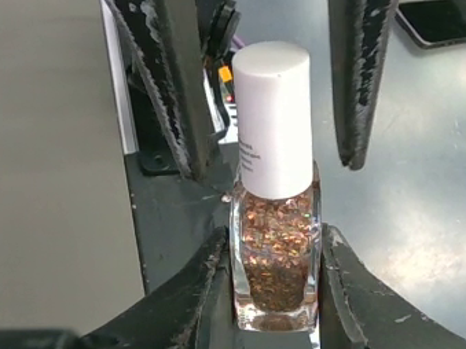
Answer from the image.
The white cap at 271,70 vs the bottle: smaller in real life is the white cap.
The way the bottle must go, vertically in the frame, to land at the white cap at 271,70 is up.
